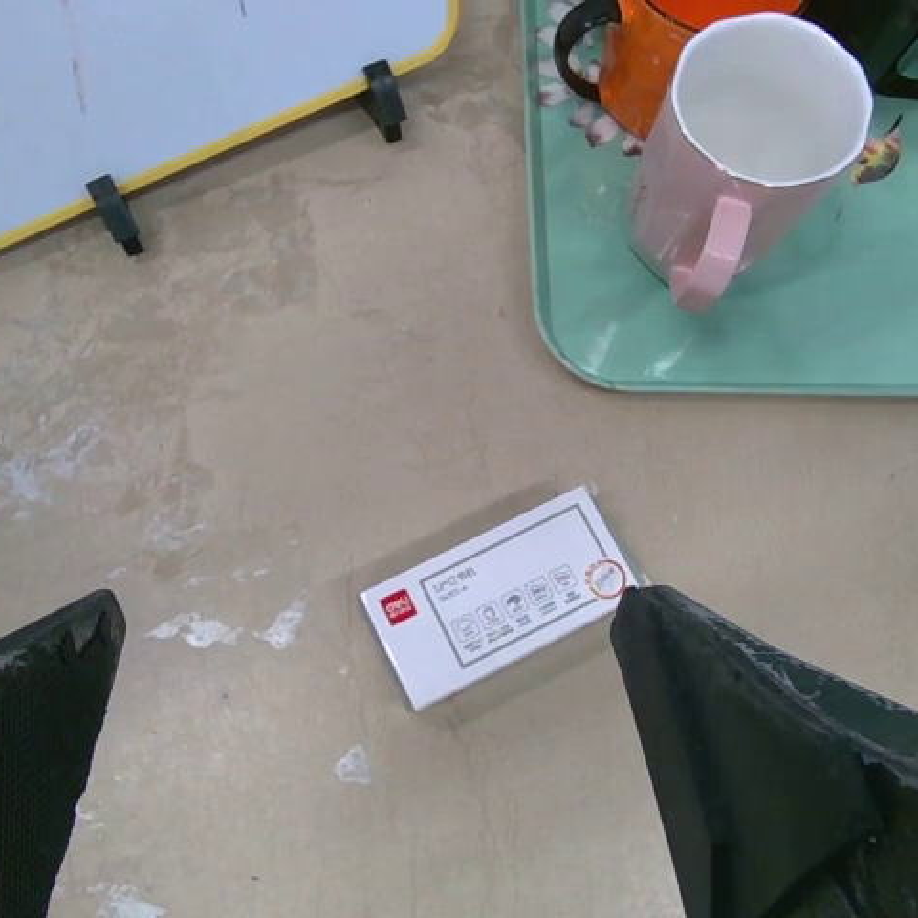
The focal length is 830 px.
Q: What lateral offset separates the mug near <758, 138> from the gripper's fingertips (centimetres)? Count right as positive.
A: 15.2
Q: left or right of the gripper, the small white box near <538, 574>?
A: right
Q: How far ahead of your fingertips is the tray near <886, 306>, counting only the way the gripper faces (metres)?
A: 0.271
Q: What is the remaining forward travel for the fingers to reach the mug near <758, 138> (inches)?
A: 10.5
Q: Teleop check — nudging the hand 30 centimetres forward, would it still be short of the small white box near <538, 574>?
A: No
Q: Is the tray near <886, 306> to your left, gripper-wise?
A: No
